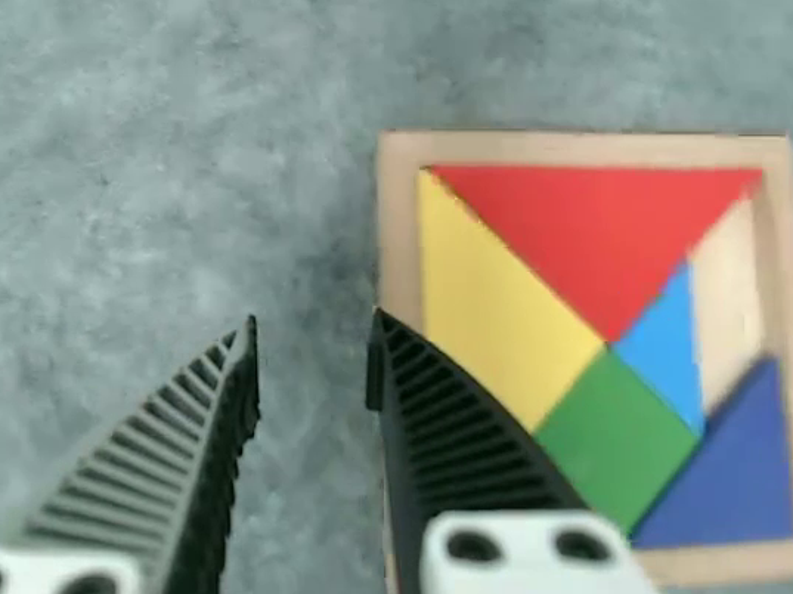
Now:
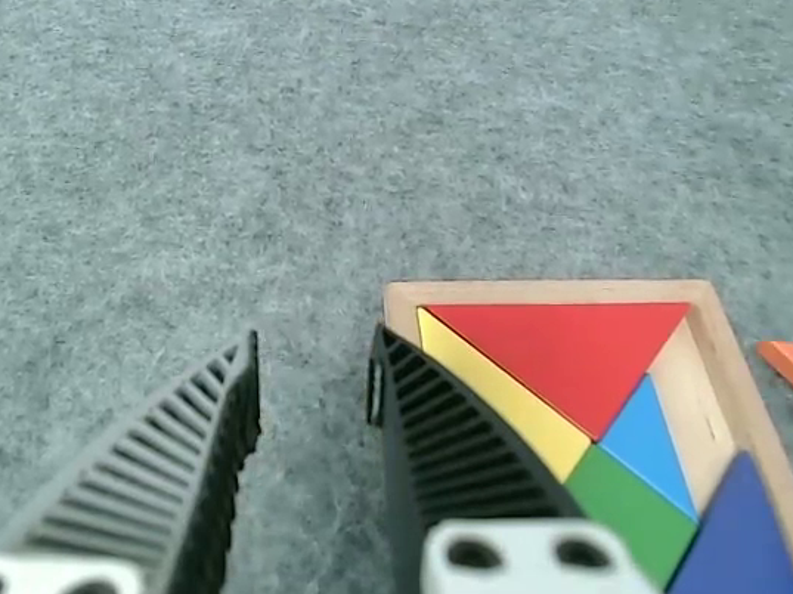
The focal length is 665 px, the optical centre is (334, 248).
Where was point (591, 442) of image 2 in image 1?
[604, 348]
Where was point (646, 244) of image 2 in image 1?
[720, 75]
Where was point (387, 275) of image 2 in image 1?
[382, 114]
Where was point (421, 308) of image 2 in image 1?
[422, 170]
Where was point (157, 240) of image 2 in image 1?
[79, 53]
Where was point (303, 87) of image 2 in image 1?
out of view
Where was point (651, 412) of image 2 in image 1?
[679, 309]
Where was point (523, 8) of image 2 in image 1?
out of view
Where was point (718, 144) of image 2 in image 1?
out of view
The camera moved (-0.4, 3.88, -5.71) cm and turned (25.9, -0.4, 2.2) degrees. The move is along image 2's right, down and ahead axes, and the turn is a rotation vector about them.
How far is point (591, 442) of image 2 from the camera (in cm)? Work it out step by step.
In image 1: (604, 348)
Lens distortion: small
Without the rotation = (604, 348) rotated by (-25.9, 0.4, -2.2) degrees = (674, 691)
Disparity in y = 691 − 442 = 249 px
Pixels from centre = 691 − 248 = 443 px
Depth = (focal length × move down − pixels from centre × move ahead) ÷ disparity = (665 × 3.88 − 443 × (-5.71)) ÷ 249 = (2580.2 − (-2529.53)) ÷ 249 = 5109.73 ÷ 249 = 20.5 cm
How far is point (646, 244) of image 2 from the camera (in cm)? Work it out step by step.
In image 1: (720, 75)
Lens distortion: small
Without the rotation = (720, 75) rotated by (-25.9, 0.4, -2.2) degrees = (718, 366)
Disparity in y = 366 − 244 = 122 px
Pixels from centre = 366 − 248 = 118 px
Depth = (focal length × move down − pixels from centre × move ahead) ÷ disparity = (665 × 3.88 − 118 × (-5.71)) ÷ 122 = (2580.2 − (-673.78)) ÷ 122 = 3253.98 ÷ 122 = 26.7 cm
